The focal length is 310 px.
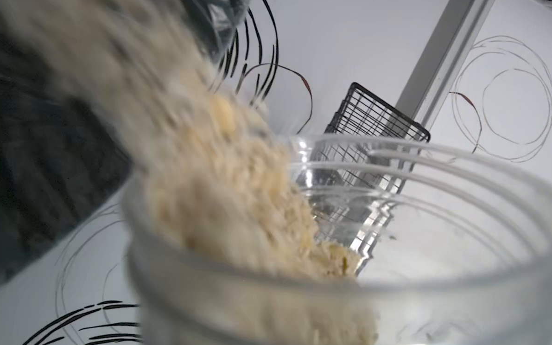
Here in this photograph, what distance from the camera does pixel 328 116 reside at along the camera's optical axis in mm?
488

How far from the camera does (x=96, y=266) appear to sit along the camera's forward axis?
0.46 metres

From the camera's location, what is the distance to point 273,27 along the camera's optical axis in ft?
1.68

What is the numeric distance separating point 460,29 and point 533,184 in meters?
0.27

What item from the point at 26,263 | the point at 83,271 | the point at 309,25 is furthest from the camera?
the point at 309,25

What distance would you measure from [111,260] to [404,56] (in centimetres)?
51.9

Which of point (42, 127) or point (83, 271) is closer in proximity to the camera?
point (42, 127)

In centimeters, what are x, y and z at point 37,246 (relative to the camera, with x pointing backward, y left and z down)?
(-10.3, 6.7, 2.1)

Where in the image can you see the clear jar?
[355,307]

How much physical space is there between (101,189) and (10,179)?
0.02 metres

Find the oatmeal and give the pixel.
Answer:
[225,190]

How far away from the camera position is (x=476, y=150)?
1.521 feet

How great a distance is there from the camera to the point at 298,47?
506 millimetres

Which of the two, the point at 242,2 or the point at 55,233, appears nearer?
the point at 55,233

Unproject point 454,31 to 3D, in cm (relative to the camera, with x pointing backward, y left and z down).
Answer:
(-49.7, -30.4, -22.3)

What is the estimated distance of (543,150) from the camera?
457 millimetres

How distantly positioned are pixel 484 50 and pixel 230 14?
535 millimetres

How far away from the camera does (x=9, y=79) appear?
0.393ft

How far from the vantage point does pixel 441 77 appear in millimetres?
466
